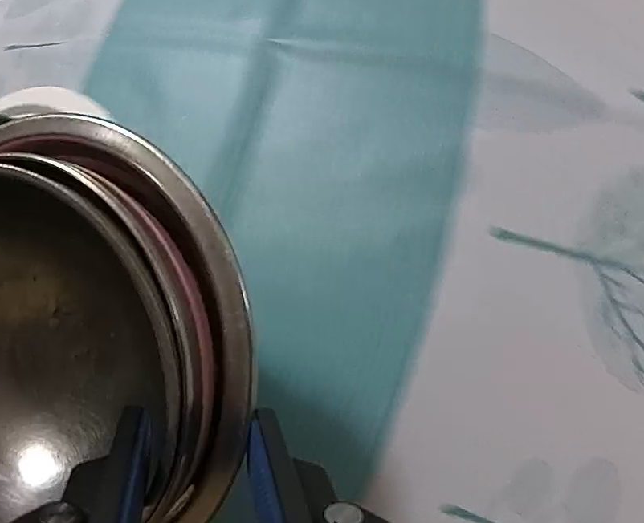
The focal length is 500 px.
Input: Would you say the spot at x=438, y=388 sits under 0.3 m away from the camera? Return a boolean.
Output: true
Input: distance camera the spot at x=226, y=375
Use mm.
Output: 123 mm
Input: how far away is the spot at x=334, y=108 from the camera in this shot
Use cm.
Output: 23.5 cm
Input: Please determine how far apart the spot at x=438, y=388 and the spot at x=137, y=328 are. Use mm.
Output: 132 mm
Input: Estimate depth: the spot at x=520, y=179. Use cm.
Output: 21.2 cm
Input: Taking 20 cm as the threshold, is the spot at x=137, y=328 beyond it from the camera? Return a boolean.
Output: false
